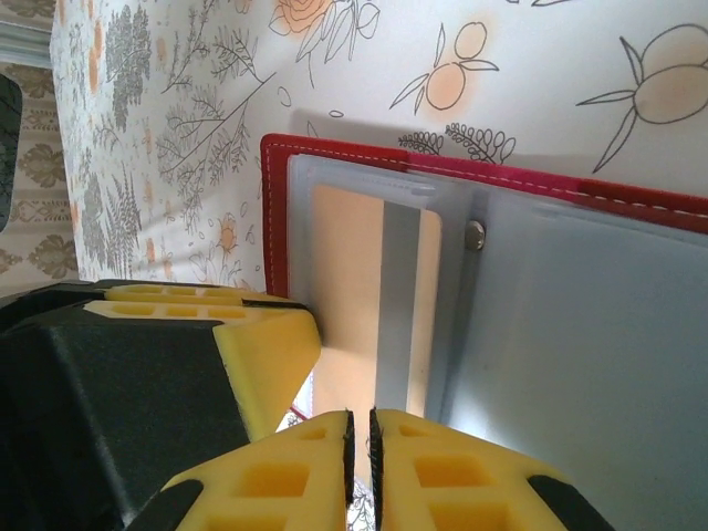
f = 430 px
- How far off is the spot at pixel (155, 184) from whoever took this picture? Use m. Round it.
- 0.29 m.
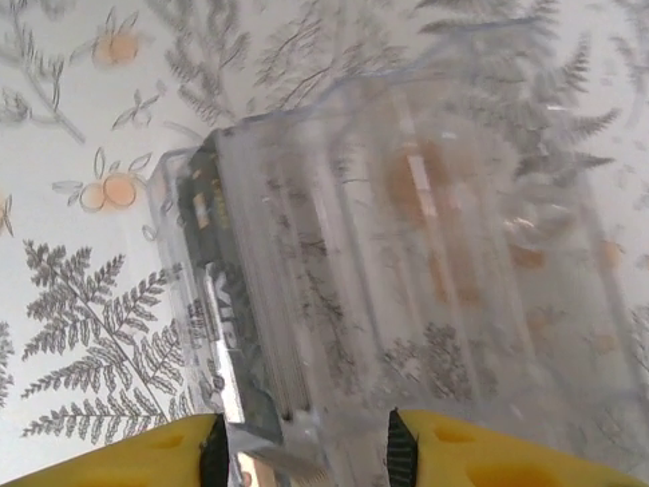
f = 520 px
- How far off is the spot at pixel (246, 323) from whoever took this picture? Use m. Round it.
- 0.16 m.
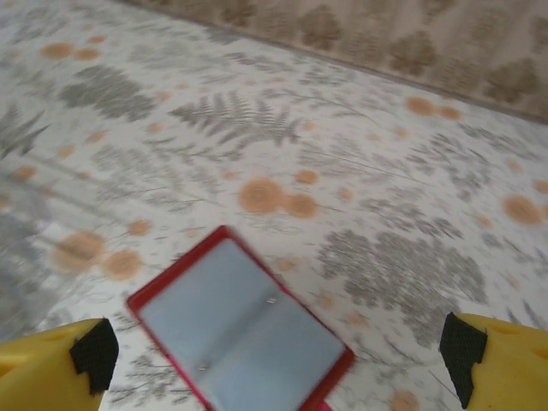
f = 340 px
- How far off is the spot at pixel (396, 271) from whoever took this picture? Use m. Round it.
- 0.31 m.
